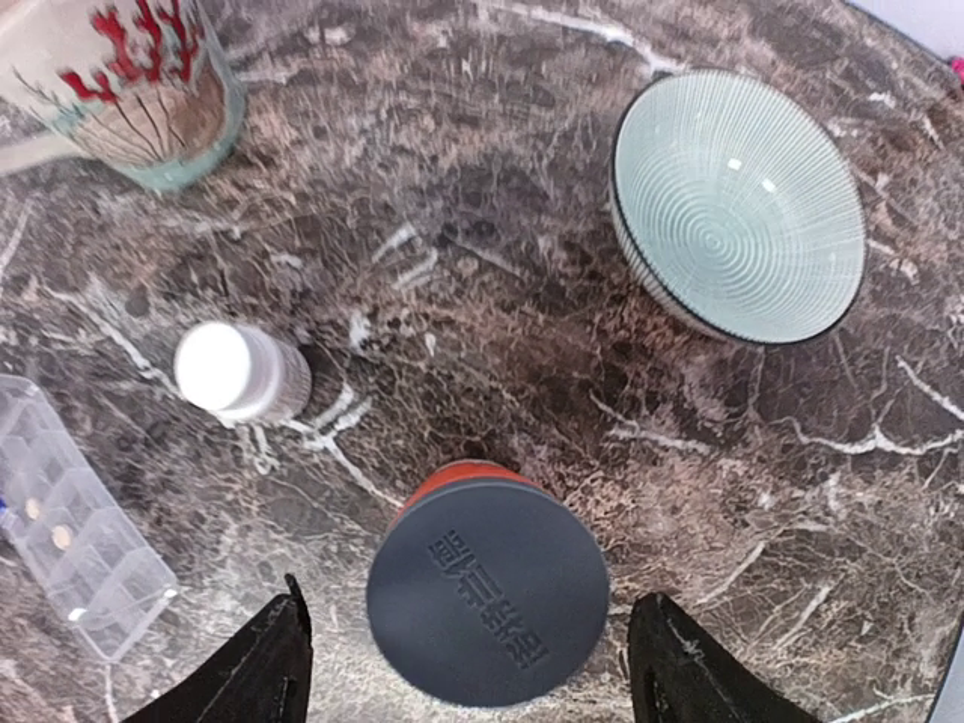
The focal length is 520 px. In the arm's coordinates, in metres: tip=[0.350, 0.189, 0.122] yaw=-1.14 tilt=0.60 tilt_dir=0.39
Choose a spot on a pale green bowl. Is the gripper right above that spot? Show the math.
Pale green bowl: at (738, 214)
Where the gripper would land: (469, 621)
Gap right in the picture ≈ 0.121 m
Gap up in the picture ≈ 0.132 m
Picture right, in the arm's axes = (cos(yaw), sin(yaw)) = (cos(-1.14), sin(-1.14)) = (0.418, -0.909)
Picture up, in the arm's axes = (-sin(yaw), cos(yaw)) = (0.909, 0.418)
Move = gap right · picture right + gap up · picture up = 0.121 · (0.418, -0.909) + 0.132 · (0.909, 0.418) = (0.171, -0.055) m
New position = tip + move = (0.350, 0.189) + (0.171, -0.055) = (0.521, 0.134) m
Length of the move = √(0.171² + (-0.055)²) = 0.180 m
Lined up (within 0.02 m)? 0.180 ≥ 0.02, so no
